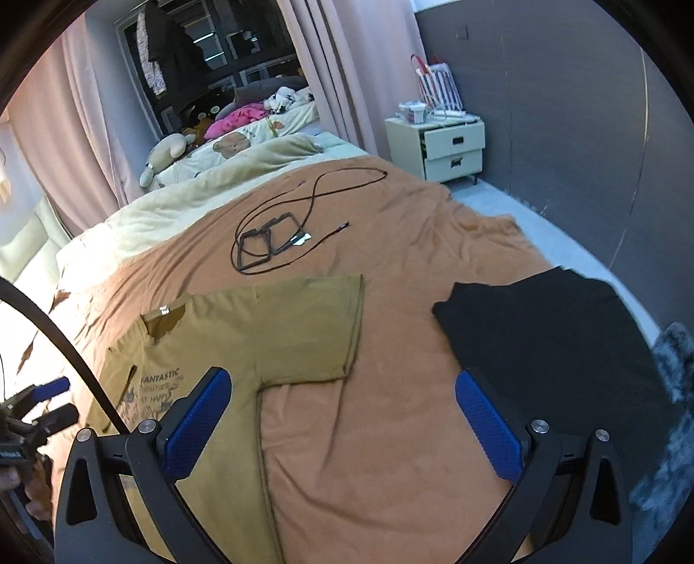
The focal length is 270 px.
From the point at 375,159, how far is the point at 270,490? Answer in cm.
82.3cm
Which object lies further away from the lens, the point at 375,159 or the point at 218,479?
The point at 375,159
What's the 3D distance the point at 305,501 to the point at 440,189? Answer in cm.
63.0cm
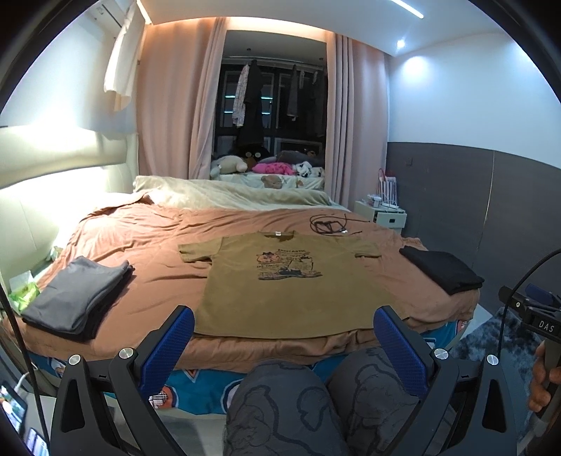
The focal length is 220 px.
From the point at 141,235, how far is the point at 128,182? Answer in cm.
102.0cm
Which object lies further away from the lens, the point at 346,282 or the point at 460,232?
The point at 460,232
What's the 3D distance the point at 260,144 to the point at 316,96? Answer in cm.
92.7cm
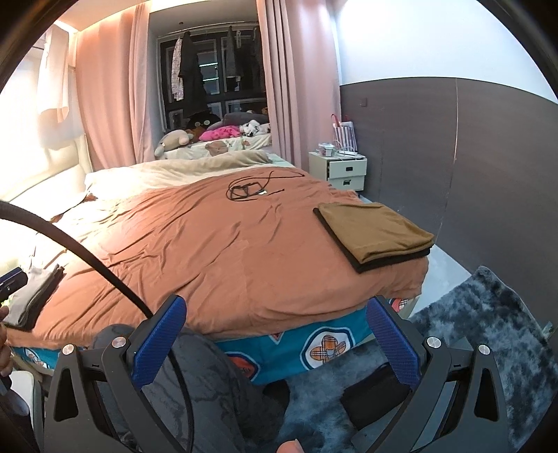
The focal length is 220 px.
From the point at 329,242, how far is the point at 228,212? Answer in cm.
47.8cm
Which object lies further away from the lens, the point at 132,288 or the point at 355,116?
The point at 355,116
What's the 3D distance the point at 355,116 to the point at 444,141? Answer in cm.
104.9cm
